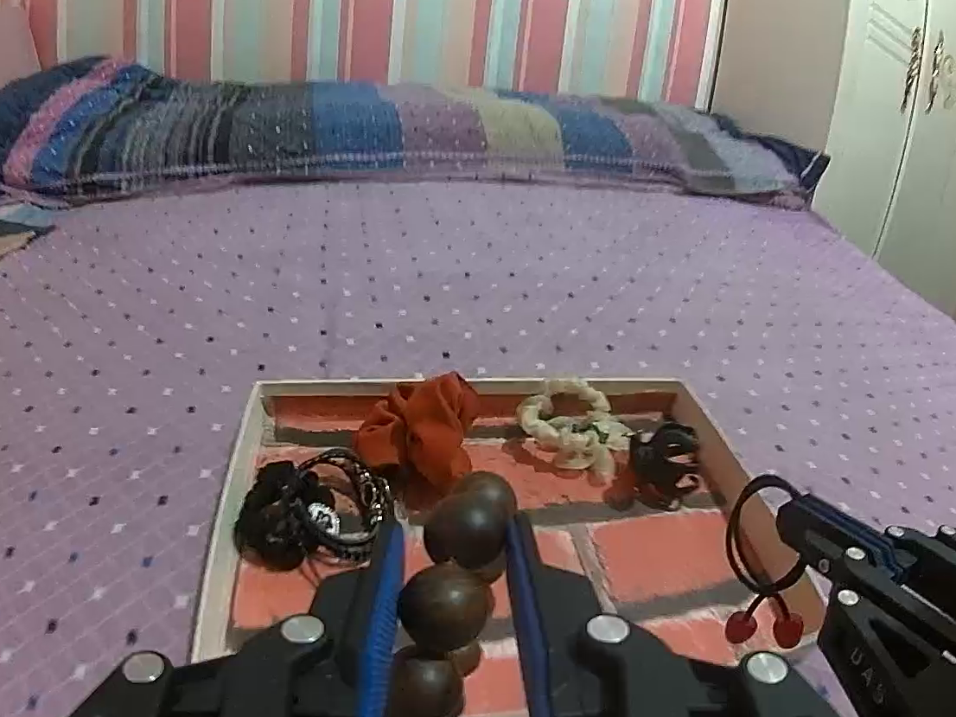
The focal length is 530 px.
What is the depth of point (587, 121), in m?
1.026
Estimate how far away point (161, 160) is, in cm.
82.8
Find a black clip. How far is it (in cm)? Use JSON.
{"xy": [667, 463], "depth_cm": 32.7}
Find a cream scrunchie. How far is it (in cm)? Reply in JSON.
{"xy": [572, 424], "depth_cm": 38.1}
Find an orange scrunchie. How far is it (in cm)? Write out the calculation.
Pixel: (425, 428)
Endpoints: (408, 465), (439, 377)
Apparent size = √((439 - 408)² + (465 - 377)²) = 93 px
True size ≈ 5.7 cm
Distance from the camera = focal length · true size / apparent size = 530 · 5.7 / 93 = 32.5 cm
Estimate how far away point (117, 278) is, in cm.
55.1
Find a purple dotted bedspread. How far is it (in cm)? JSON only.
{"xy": [62, 428], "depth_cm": 34.4}
